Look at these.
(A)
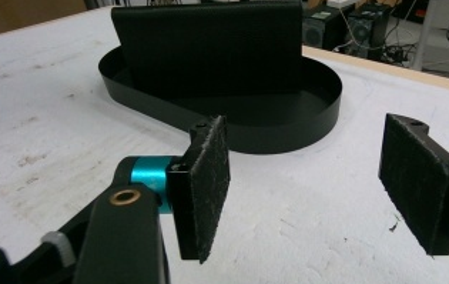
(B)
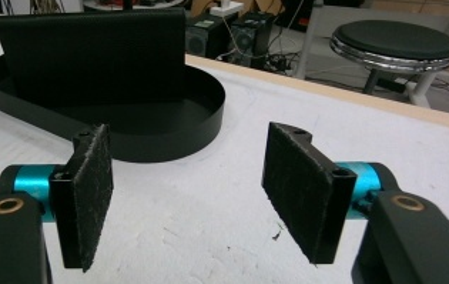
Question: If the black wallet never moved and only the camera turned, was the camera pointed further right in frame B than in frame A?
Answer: yes

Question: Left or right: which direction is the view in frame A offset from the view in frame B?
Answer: left

